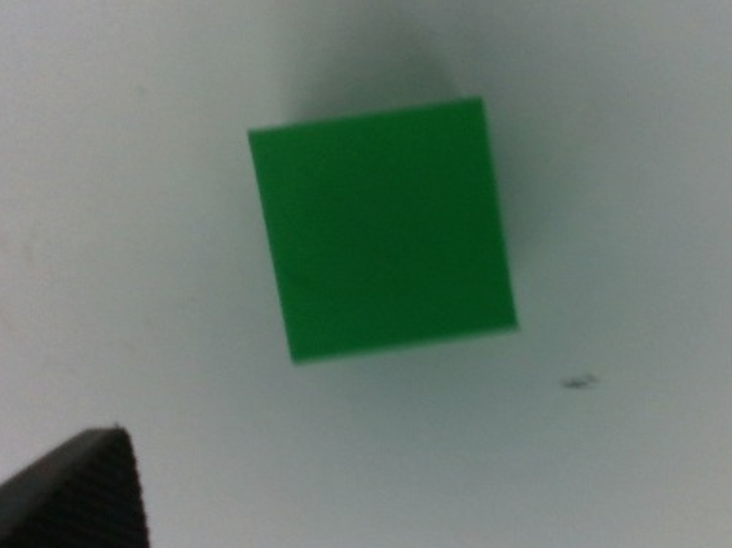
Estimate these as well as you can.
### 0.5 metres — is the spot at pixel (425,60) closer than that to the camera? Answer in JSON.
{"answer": true}

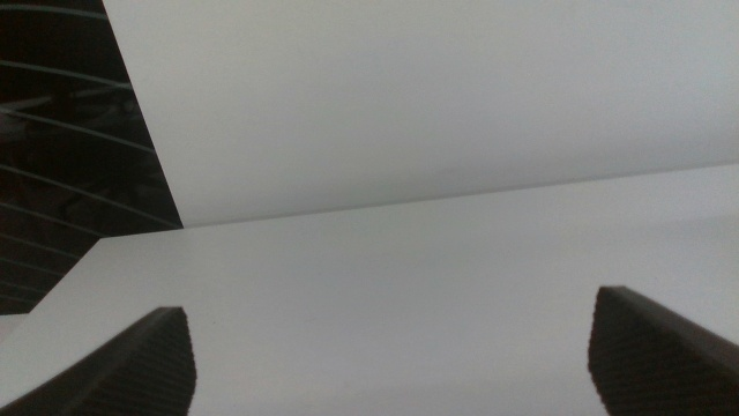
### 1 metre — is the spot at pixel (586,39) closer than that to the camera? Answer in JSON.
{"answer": true}

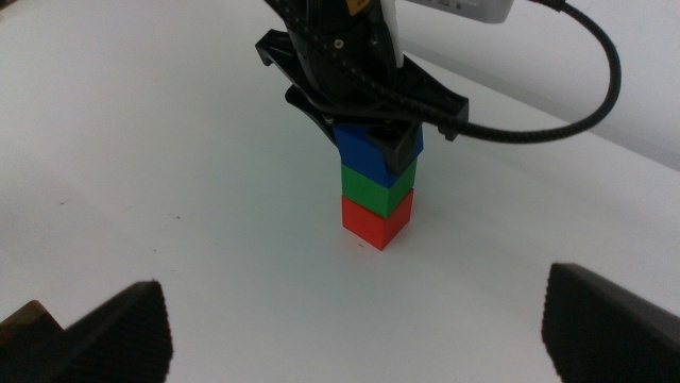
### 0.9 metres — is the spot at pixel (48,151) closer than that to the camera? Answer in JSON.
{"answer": true}

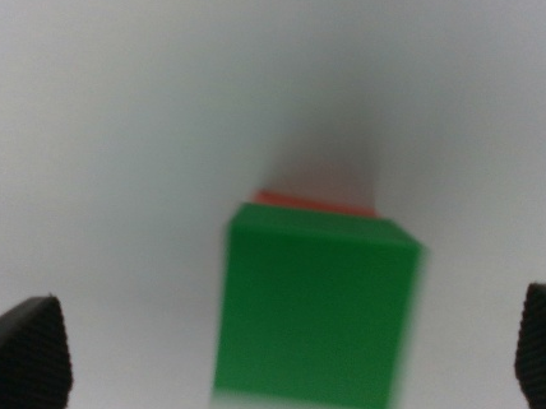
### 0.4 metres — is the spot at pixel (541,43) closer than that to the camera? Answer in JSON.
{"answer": true}

